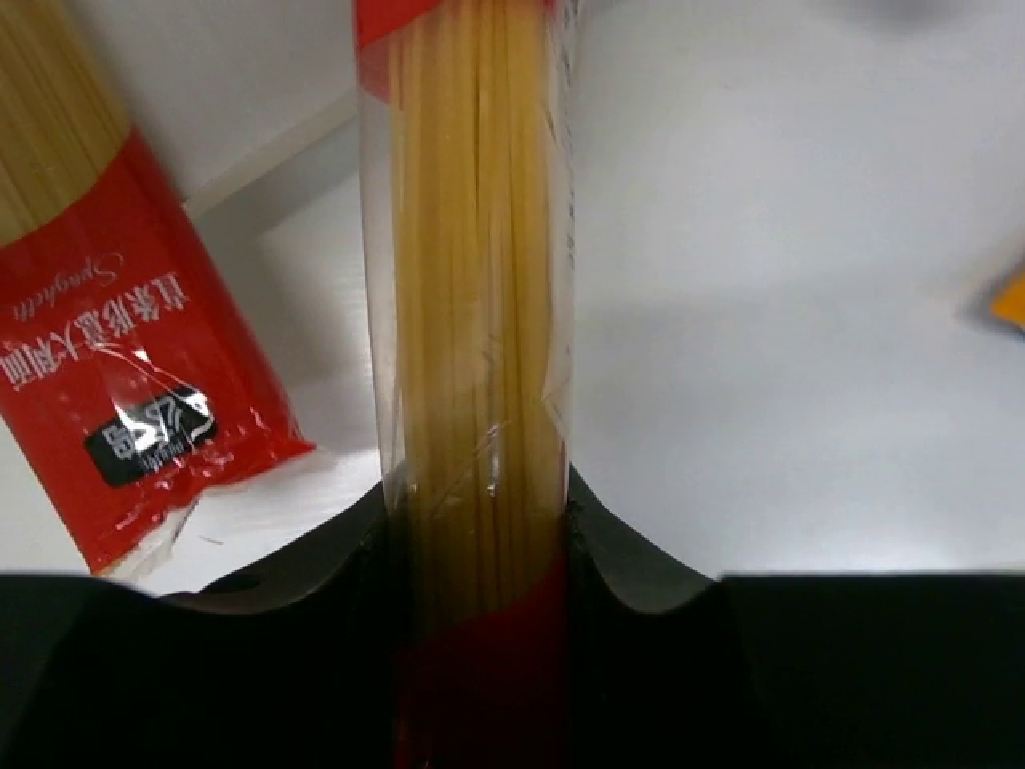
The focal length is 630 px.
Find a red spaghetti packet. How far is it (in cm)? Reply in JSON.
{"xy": [144, 399], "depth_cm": 20.0}
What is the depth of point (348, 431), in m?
0.294
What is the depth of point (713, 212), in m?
0.291
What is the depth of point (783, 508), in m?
0.295
